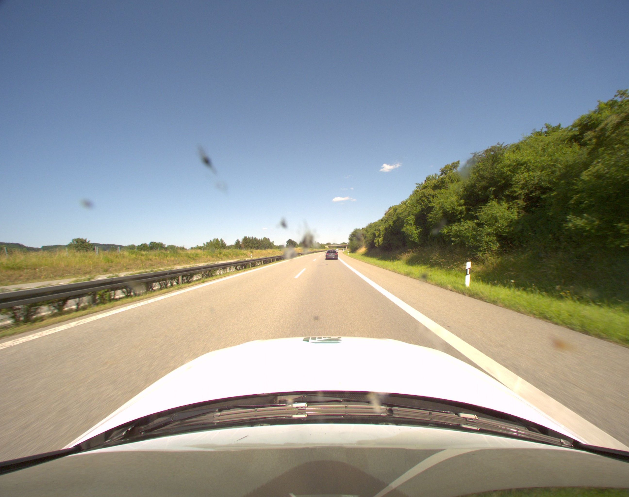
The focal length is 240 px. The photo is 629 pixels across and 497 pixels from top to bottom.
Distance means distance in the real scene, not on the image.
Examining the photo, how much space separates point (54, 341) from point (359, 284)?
334 inches

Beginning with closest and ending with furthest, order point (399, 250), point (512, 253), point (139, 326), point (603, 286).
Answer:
point (139, 326), point (603, 286), point (512, 253), point (399, 250)

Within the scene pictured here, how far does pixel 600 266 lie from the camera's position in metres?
7.20

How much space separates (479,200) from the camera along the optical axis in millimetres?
15696

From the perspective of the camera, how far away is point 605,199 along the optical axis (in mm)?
6938

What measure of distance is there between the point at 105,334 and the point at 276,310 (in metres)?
3.22

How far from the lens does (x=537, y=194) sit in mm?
12428

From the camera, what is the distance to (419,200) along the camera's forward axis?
23825 mm

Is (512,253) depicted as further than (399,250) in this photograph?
No

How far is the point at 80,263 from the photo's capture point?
77.7 ft

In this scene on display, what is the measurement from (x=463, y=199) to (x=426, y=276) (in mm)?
7014

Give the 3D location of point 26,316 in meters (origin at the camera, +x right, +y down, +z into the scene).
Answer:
(-6.65, 1.56, 5.35)

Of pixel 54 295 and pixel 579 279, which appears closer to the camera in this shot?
pixel 54 295

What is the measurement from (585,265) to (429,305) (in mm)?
6745

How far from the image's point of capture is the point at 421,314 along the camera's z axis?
5.31 m

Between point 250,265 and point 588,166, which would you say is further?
point 250,265

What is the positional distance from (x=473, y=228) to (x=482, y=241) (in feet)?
7.36

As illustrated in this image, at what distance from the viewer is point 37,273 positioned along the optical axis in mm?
19176

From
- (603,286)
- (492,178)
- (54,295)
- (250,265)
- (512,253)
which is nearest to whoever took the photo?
(54,295)

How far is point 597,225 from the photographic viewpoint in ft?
22.4

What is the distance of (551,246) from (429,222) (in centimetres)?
1186

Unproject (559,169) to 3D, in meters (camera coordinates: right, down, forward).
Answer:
(11.82, -3.74, 11.55)

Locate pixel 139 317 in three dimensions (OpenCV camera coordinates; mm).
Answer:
(-4056, 1567, 5324)
